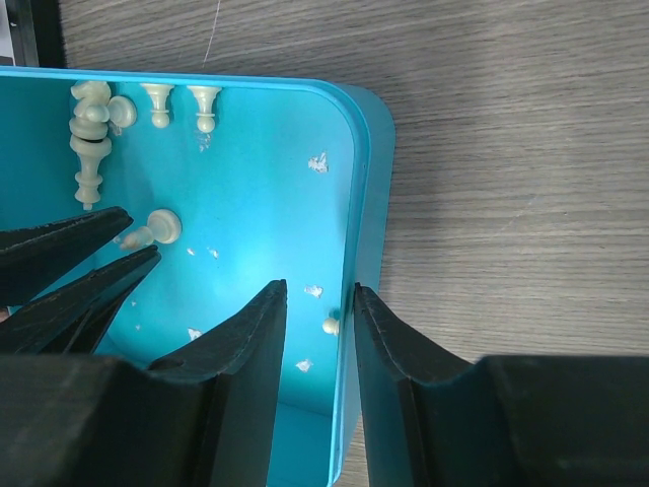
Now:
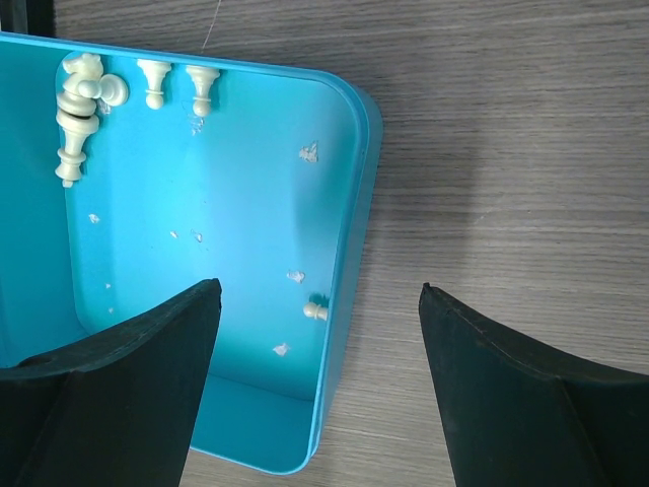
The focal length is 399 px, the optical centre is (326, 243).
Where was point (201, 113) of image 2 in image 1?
[206, 128]
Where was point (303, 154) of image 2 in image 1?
[313, 164]
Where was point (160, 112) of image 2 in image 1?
[167, 129]
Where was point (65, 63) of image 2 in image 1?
[73, 90]
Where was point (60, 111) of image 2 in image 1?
[73, 136]
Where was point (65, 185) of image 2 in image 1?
[85, 208]
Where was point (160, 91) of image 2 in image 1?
[165, 110]
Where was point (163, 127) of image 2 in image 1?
[172, 145]
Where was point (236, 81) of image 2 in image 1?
[237, 96]
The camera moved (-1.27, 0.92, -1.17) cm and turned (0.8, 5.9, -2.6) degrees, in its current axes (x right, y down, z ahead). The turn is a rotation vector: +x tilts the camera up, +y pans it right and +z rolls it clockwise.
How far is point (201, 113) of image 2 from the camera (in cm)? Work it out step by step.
In image 1: (206, 128)
Lens distortion: small
Without the rotation = (206, 128) rotated by (-0.8, -5.9, 2.6) degrees = (166, 123)
Parallax in x = 166 - 201 = -35 px
Pixels from centre = 166 - 326 = -160 px
Depth = (focal length * move right - pixels from centre * move ahead) / parallax = (399 * (-1.27) - (-160) * (-1.17)) / (-35) = (-506.73 - 187.2) / (-35) = -693.93 / (-35) = 19.8 cm
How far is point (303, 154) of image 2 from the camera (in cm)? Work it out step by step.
In image 1: (313, 164)
Lens distortion: small
Without the rotation = (313, 164) rotated by (-0.8, -5.9, 2.6) degrees = (275, 168)
Parallax in x = 275 - 303 = -28 px
Pixels from centre = 275 - 326 = -51 px
Depth = (focal length * move right - pixels from centre * move ahead) / parallax = (399 * (-1.27) - (-51) * (-1.17)) / (-28) = (-506.73 - 59.67) / (-28) = -566.4 / (-28) = 20.2 cm
